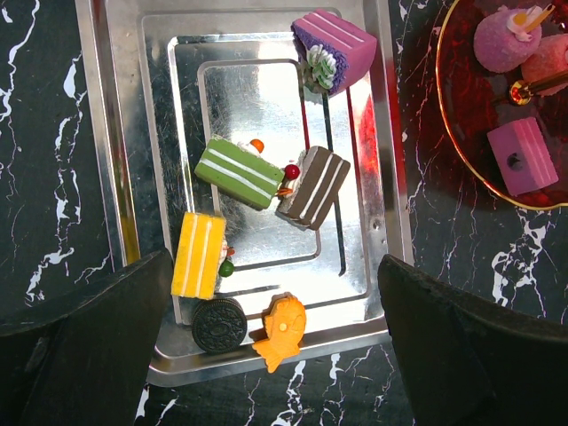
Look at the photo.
> To keep the yellow sweet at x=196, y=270 in the shot while discarding one half, right or left, which half goes?
right
> If I poke the yellow sweet on its left side, will it slide toward the centre of the photo?
yes
